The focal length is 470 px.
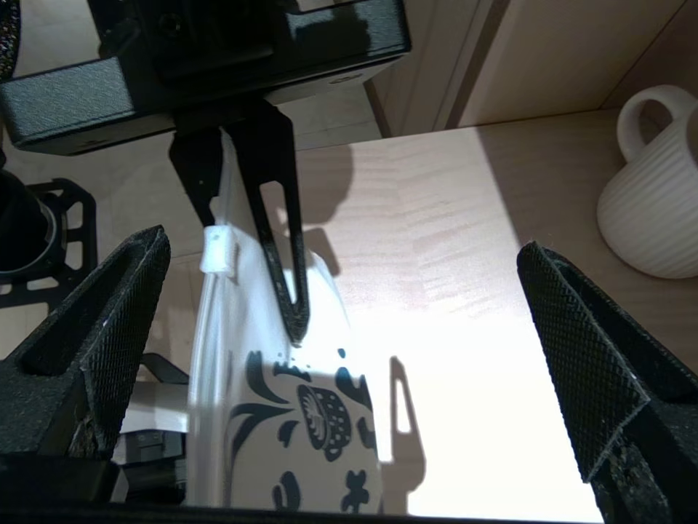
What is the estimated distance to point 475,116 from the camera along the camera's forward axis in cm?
39.2

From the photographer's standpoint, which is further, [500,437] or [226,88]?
[500,437]

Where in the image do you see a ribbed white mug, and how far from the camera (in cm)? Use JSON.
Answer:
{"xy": [689, 196], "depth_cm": 29.5}

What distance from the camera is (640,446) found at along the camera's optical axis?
0.077m

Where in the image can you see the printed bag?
(282,407)

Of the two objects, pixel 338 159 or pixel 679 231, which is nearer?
pixel 679 231

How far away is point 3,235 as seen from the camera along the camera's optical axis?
0.408 m

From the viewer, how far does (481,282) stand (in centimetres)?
34.9

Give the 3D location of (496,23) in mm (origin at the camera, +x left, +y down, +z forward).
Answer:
(-94, -154, 311)

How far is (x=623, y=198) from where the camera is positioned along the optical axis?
343 mm

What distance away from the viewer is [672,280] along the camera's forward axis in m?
0.361

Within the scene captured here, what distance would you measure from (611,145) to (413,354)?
0.810ft

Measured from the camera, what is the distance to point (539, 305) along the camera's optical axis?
0.113 metres

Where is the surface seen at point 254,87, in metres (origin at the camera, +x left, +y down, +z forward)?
(0.030, -0.054, 0.144)

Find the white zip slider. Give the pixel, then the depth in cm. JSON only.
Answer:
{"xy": [218, 250], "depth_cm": 12.1}

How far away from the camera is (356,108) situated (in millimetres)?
1407

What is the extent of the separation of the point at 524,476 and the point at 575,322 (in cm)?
24.4

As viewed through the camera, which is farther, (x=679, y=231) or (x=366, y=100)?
(x=366, y=100)

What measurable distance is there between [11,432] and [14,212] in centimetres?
44.7

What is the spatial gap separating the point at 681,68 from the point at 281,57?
350mm
